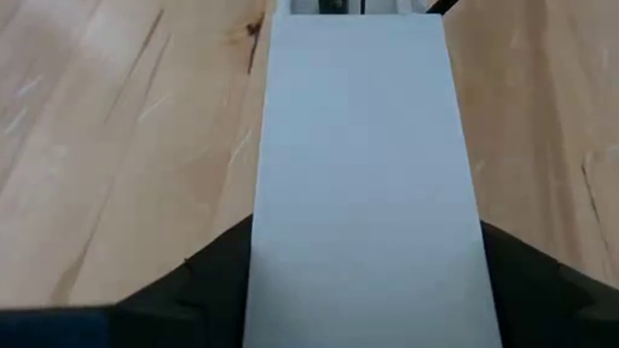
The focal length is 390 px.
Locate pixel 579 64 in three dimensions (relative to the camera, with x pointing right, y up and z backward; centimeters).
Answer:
(10.8, 4.4, -14.9)

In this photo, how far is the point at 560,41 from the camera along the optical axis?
0.155 metres

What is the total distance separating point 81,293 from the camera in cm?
13.1

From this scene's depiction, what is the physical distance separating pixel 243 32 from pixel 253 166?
68 millimetres

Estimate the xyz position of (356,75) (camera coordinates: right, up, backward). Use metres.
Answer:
(0.011, 0.023, -0.093)

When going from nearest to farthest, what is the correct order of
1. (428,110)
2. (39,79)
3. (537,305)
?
(537,305), (428,110), (39,79)

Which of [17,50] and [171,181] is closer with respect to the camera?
[171,181]

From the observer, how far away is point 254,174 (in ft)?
0.469

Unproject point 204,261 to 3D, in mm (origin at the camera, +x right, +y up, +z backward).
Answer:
(-20, -17, -75)

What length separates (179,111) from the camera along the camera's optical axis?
159 millimetres

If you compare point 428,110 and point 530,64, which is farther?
point 530,64

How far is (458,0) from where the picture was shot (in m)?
0.171

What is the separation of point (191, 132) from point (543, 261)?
126 mm

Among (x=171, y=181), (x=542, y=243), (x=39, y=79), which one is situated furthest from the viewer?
(x=39, y=79)

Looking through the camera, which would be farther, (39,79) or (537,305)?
(39,79)

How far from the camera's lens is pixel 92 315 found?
3.7 centimetres

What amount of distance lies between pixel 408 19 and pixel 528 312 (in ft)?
0.241

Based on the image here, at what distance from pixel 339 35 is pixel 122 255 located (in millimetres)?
101

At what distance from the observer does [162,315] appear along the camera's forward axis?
0.049 m

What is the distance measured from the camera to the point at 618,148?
132mm

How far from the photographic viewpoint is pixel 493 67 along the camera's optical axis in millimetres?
153

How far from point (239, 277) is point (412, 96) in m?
0.055

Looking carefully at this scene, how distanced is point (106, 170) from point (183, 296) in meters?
0.107
